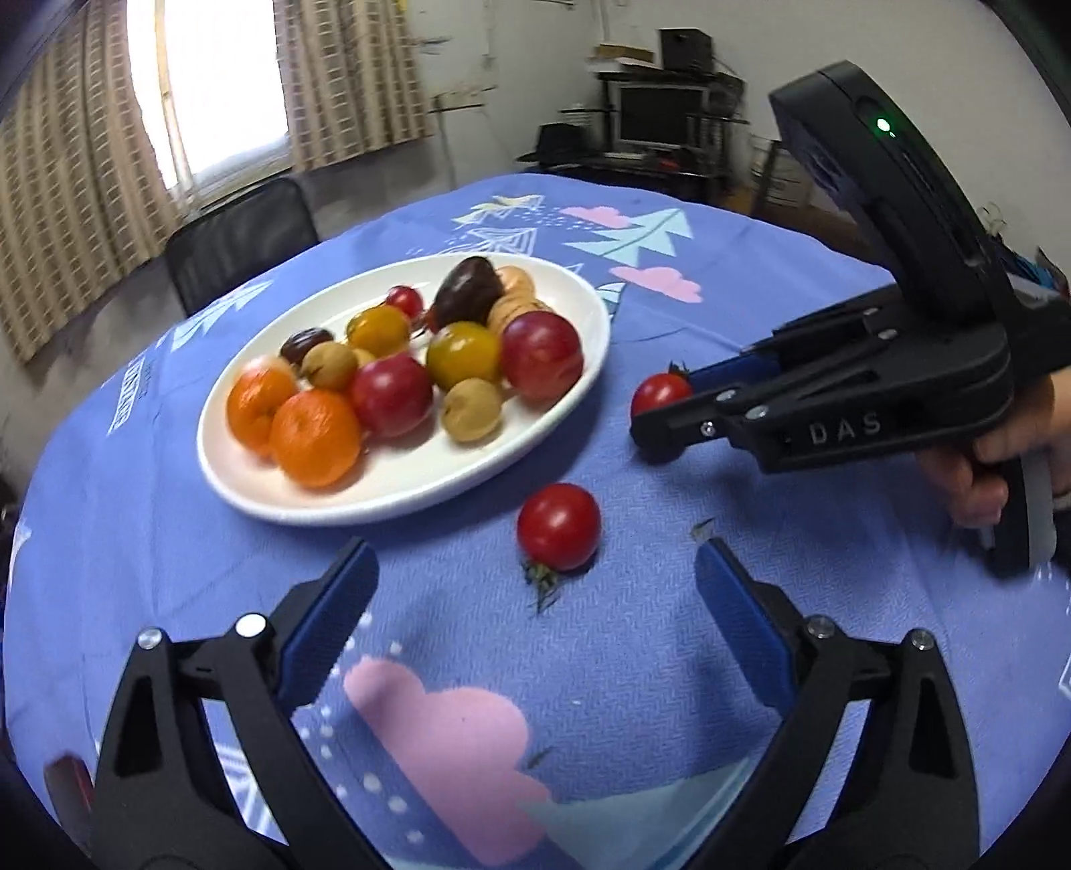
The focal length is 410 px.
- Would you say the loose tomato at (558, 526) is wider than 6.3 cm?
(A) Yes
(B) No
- (B) No
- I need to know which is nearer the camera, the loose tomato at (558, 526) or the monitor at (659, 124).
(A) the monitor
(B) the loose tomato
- (B) the loose tomato
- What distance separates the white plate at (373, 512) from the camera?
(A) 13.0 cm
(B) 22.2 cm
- (A) 13.0 cm
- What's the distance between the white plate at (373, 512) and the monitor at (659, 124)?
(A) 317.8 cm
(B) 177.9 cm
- (B) 177.9 cm
